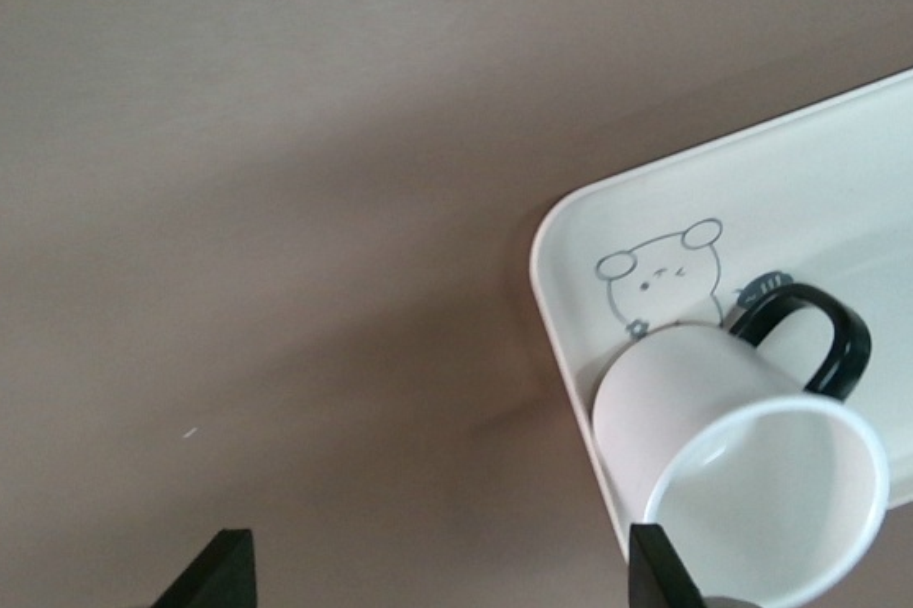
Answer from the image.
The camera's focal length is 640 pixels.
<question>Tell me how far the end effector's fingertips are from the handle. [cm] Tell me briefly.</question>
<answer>I'd put it at 16.0 centimetres.</answer>
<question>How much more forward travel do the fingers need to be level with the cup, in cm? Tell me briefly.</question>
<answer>13.7 centimetres or so.</answer>
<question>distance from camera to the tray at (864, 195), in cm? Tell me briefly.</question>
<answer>About 29.0 centimetres from the camera.</answer>
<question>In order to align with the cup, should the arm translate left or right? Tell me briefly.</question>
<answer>Going by the photo, right.</answer>
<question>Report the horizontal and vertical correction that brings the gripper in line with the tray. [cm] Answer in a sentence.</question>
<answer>The move is 18.5 centimetres to the right and 9.9 centimetres up.</answer>
